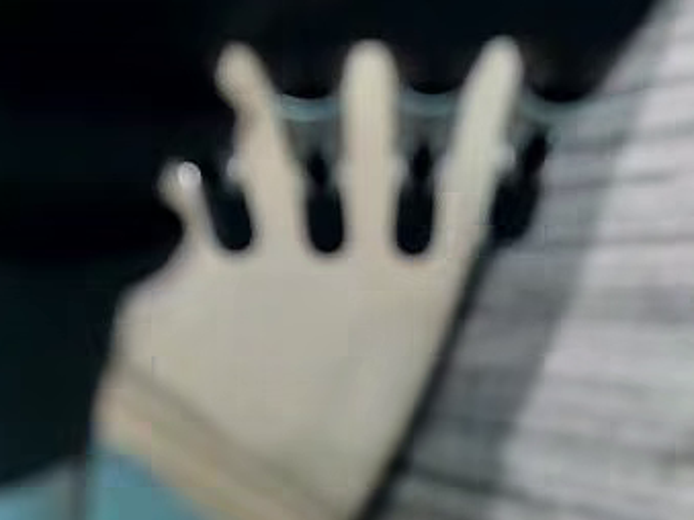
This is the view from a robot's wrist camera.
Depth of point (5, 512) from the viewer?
0.074 metres
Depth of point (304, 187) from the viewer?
0.135 metres
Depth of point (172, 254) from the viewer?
0.075 metres
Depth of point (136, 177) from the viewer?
0.067 metres
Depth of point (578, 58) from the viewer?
0.089 metres
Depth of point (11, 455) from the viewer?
0.072 metres
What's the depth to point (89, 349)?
0.072 metres
